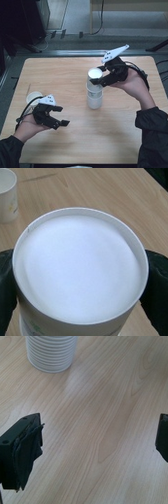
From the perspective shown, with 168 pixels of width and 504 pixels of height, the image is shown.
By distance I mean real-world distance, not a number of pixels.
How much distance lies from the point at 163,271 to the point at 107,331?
31 millimetres

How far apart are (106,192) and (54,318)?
421 millimetres

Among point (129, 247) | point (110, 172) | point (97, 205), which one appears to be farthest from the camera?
point (110, 172)

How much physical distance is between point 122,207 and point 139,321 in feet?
0.76

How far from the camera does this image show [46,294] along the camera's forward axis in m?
0.08

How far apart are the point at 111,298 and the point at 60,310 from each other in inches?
0.76

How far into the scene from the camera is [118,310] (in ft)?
0.25

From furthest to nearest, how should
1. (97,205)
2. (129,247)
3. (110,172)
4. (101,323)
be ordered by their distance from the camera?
(110,172), (97,205), (129,247), (101,323)

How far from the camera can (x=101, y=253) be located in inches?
3.56

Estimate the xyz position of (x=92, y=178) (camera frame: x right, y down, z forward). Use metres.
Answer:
(0.018, -0.167, 0.484)

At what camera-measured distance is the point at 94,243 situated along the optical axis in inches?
3.66

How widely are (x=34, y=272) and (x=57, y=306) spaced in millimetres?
17

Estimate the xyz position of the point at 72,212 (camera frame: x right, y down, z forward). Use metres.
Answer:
(-0.006, -0.018, 0.097)

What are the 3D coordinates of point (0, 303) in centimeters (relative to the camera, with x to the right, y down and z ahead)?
(-2.8, 1.8, 6.9)

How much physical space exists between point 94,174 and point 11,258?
450 millimetres

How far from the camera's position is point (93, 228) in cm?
9.7

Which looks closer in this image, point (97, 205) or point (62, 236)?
point (62, 236)

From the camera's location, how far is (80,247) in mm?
91

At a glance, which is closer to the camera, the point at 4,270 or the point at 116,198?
the point at 4,270

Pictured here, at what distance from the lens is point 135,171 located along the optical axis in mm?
511

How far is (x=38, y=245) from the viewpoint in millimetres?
89

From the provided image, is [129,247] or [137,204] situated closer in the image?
[129,247]

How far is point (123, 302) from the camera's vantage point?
0.260ft
